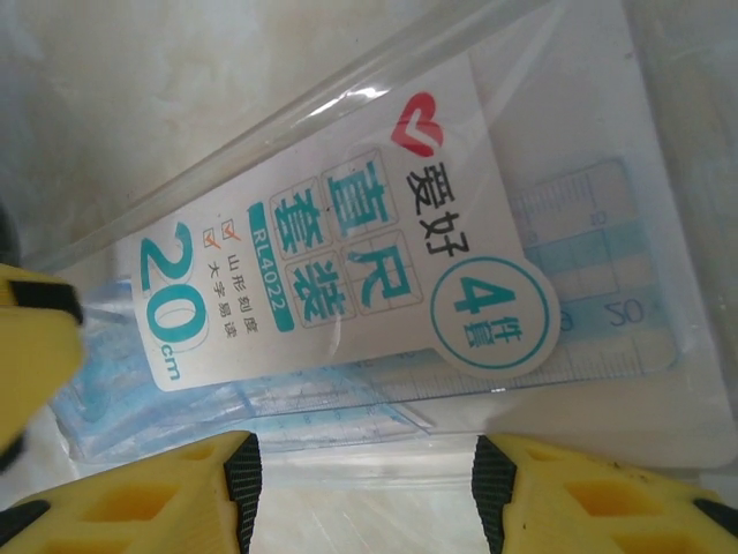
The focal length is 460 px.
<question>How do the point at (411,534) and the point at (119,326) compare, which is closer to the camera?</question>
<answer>the point at (411,534)</answer>
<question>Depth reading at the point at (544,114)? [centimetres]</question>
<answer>7.3 centimeters</answer>
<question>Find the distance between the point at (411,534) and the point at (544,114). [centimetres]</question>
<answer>9.7 centimeters</answer>
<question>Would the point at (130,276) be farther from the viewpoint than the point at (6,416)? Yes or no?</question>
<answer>yes</answer>
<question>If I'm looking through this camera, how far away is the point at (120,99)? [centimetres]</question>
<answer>12.7 centimeters</answer>
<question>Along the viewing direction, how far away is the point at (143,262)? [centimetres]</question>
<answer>13.9 centimeters</answer>
